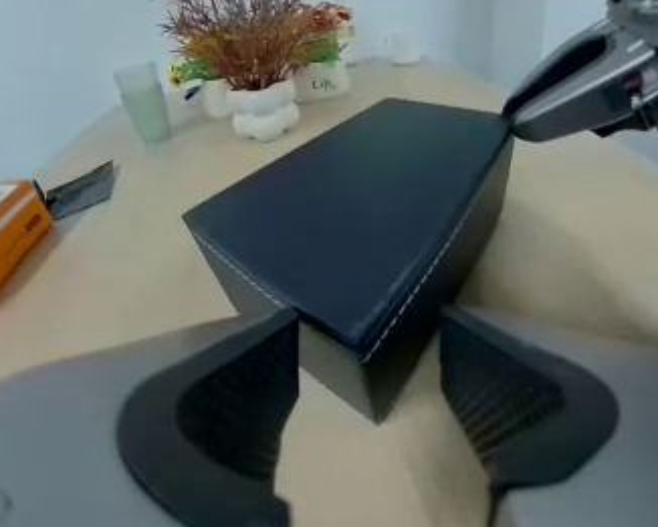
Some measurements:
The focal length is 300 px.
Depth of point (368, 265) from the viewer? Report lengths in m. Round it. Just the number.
0.11
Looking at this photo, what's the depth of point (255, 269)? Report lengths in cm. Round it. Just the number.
12
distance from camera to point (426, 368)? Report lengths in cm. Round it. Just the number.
19
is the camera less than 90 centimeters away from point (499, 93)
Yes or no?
Yes.
